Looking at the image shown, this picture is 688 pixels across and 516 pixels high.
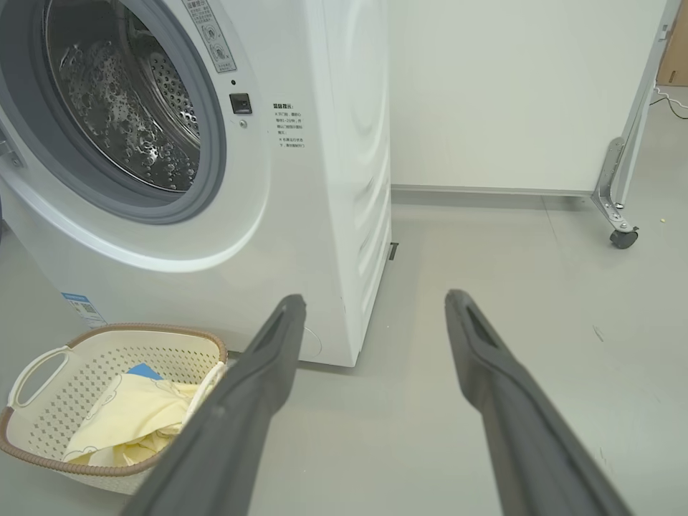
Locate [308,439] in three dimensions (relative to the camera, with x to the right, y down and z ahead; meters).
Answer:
(-0.055, 0.285, 0.565)

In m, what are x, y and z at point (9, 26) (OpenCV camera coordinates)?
(-0.396, -0.275, 0.431)

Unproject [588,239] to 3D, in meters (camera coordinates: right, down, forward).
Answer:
(0.648, -0.048, 0.891)

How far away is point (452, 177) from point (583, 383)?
63.4cm

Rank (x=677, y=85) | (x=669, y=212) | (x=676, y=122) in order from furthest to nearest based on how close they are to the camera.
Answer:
1. (x=677, y=85)
2. (x=676, y=122)
3. (x=669, y=212)

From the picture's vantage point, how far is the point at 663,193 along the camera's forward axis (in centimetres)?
103.3

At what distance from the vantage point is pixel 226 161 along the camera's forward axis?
0.456 meters

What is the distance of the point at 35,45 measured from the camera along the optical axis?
1.558ft

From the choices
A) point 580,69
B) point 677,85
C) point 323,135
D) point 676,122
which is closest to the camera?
point 323,135

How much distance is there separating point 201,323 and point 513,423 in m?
0.658

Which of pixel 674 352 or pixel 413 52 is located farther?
pixel 413 52

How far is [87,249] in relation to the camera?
606 millimetres

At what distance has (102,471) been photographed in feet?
1.406

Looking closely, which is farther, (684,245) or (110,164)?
(684,245)

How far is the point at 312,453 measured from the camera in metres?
0.547

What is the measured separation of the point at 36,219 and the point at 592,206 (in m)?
1.313

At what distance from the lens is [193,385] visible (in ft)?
1.998

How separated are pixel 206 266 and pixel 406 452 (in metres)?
0.410

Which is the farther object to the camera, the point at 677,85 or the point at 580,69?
the point at 677,85

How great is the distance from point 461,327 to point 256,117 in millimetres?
375

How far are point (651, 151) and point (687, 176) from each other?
23.2 centimetres

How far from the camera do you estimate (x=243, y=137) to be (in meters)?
0.426

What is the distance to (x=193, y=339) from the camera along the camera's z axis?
593 mm
